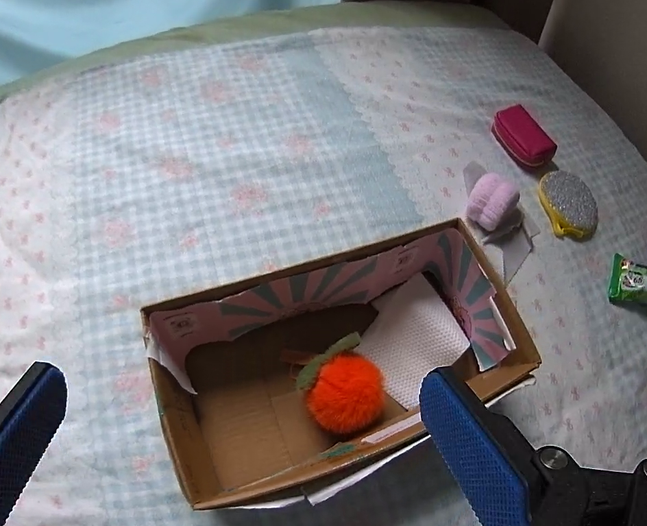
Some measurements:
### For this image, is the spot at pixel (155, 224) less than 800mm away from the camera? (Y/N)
Y

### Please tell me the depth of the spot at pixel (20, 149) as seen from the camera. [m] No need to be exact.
Approximately 0.51m.

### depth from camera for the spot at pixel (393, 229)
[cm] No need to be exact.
Close to 51cm.

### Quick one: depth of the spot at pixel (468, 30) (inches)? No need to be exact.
30in from the camera.

